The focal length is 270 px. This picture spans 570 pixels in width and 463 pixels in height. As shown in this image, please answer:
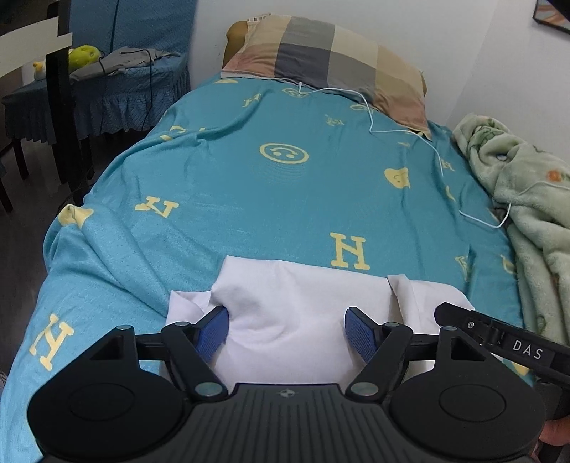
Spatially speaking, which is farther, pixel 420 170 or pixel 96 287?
pixel 420 170

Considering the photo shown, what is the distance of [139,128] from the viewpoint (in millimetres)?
735

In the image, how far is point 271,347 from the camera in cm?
14.6

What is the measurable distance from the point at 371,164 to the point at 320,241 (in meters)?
0.239

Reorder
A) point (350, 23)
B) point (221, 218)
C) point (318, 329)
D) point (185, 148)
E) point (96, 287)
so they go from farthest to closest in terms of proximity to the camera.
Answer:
point (350, 23)
point (185, 148)
point (221, 218)
point (96, 287)
point (318, 329)

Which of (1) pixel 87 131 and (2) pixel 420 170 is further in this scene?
(1) pixel 87 131

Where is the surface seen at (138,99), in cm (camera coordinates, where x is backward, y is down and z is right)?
(-66.3, -48.0, -48.4)

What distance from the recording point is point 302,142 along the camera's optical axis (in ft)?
1.411

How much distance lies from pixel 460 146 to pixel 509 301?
0.568 meters

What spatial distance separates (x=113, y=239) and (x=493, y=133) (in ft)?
3.060

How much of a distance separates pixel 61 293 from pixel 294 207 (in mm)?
266

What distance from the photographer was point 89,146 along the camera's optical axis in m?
0.740

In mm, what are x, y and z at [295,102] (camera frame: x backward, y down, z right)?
(-574, -352, 17)

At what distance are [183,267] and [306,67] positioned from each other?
77.7 cm

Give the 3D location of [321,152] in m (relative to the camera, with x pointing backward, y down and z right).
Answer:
(-0.420, -0.159, 0.055)

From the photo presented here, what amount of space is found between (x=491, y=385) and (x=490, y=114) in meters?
1.299

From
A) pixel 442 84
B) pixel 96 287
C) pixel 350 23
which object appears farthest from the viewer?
pixel 442 84

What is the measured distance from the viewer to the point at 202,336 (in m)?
0.104

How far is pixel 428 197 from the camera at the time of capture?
1.412 feet

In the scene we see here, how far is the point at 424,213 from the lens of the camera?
38.2cm

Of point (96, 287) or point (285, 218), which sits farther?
point (285, 218)

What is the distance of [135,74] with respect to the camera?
58.1 centimetres

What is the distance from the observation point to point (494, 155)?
0.567 metres
